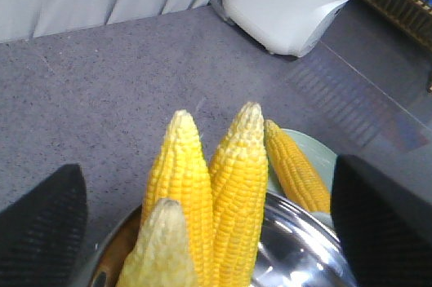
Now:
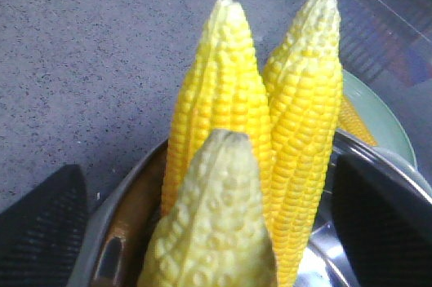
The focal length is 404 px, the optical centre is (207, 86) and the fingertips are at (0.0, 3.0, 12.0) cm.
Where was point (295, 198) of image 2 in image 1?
[234, 249]
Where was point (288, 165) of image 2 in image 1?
[229, 224]
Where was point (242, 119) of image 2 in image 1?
[188, 190]
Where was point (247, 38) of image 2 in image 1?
[194, 136]
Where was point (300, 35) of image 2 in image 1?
[236, 131]
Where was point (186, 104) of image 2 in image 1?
[153, 179]
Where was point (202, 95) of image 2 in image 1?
[163, 173]
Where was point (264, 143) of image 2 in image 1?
[205, 206]
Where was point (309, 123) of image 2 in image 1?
[241, 193]
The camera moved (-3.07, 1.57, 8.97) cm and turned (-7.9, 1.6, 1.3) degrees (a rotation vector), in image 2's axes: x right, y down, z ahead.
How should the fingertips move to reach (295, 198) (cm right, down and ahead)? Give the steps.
Same point in image 1: (234, 249)
Lens distortion: small
Without the rotation = (234, 249) rotated by (7.9, -1.6, -1.3) degrees = (225, 187)
Parallax in x = 225 − 295 = -70 px
Pixels from centre = 225 − 207 = 18 px
Depth = (focal length × move right − pixels from centre × move ahead) / parallax = (404 × (-3.07) − 18 × 8.97) / (-70) = (-1240.28 − 161.46) / (-70) = -1401.74 / (-70) = 20.0 cm
Right of the camera = (x − centre x) × depth / focal length = (295 − 207) × 20.0 / 404 = 4.4 cm
Down from the camera = (y − centre y) × depth / focal length = (198 − 86) × 20.0 / 404 = 5.5 cm
From the fingertips = (right, down, depth) − fingertips = (4.4, 5.5, 20.0) − (0.0, 3.0, 12.0) = (4.4, 2.5, 8.0) cm
Between the fingers? no
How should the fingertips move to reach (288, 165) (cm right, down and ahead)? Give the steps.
Same point in image 1: (229, 224)
Lens distortion: small
Without the rotation = (229, 224) rotated by (7.9, -1.6, -1.3) degrees = (219, 164)
Parallax in x = 219 − 288 = -69 px
Pixels from centre = 219 − 207 = 12 px
Depth = (focal length × move right − pixels from centre × move ahead) / parallax = (404 × (-3.07) − 12 × 8.97) / (-69) = (-1240.28 − 107.64) / (-69) = -1347.92 / (-69) = 19.5 cm
Right of the camera = (x − centre x) × depth / focal length = (288 − 207) × 19.5 / 404 = 3.9 cm
Down from the camera = (y − centre y) × depth / focal length = (165 − 86) × 19.5 / 404 = 3.8 cm
From the fingertips = (right, down, depth) − fingertips = (3.9, 3.8, 19.5) − (0.0, 3.0, 12.0) = (3.9, 0.8, 7.5) cm
Between the fingers? no
